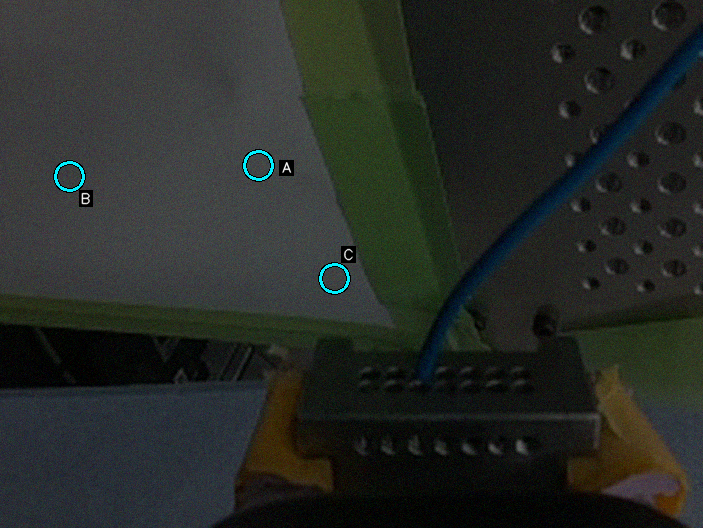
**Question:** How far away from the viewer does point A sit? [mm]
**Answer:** The camera sees point A at a depth of 331 millimetres.

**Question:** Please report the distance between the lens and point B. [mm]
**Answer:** Point B sits 382 millimetres from the camera.

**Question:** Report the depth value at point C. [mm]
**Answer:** Point C has a depth from the camera of 369 millimetres.

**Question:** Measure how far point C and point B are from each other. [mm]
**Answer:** Point C and point B are 123 millimetres apart.

